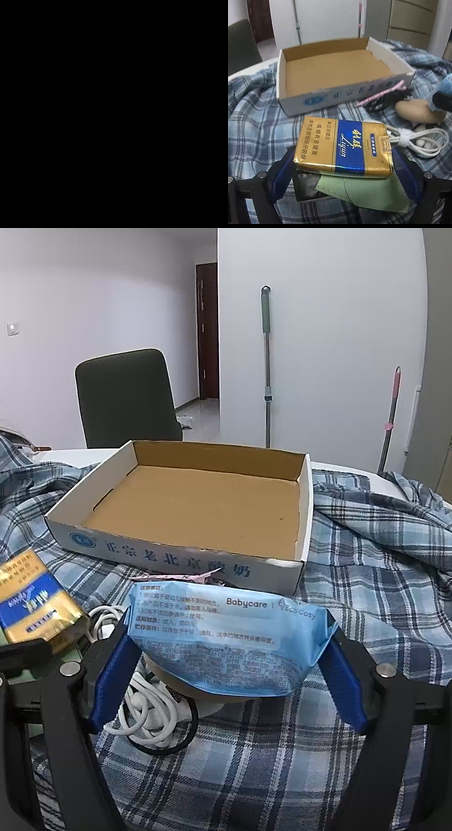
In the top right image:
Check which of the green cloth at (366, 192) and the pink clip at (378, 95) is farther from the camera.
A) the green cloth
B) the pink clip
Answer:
B
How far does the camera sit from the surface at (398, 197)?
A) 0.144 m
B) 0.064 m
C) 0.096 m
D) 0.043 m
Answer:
C
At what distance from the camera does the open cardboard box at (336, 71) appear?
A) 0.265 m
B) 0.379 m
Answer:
A
